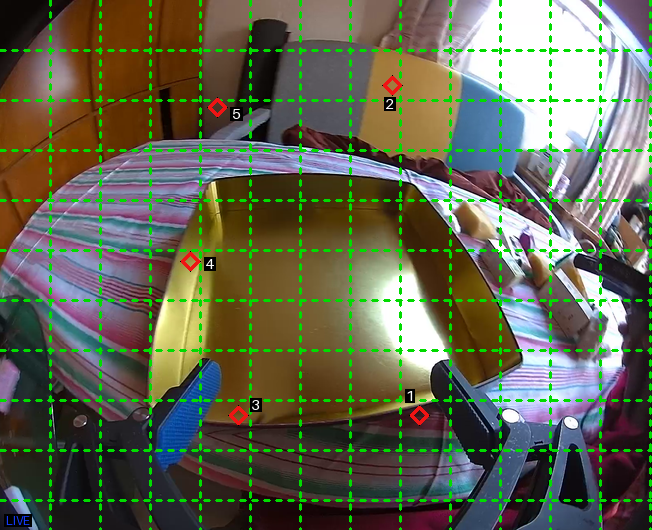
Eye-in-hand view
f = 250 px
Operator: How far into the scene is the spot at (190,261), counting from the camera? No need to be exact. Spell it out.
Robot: Twenty-one centimetres
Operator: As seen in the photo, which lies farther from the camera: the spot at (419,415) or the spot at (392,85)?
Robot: The spot at (392,85)
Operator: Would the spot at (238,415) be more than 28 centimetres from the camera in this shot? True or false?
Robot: False
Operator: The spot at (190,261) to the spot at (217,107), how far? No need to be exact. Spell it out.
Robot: One hundred thirty-five centimetres
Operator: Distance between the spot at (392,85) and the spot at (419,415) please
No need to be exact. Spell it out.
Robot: One hundred seven centimetres
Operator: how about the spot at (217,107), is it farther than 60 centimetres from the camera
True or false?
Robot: True
